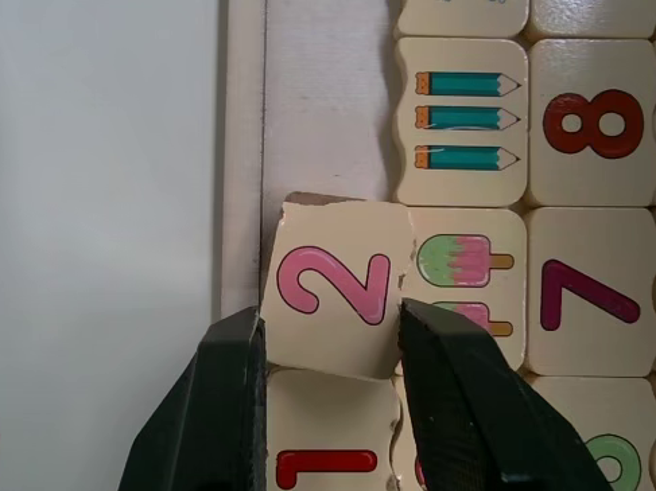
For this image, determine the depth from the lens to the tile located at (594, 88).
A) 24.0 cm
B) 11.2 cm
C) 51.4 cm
B
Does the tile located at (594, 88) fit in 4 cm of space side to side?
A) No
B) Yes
B
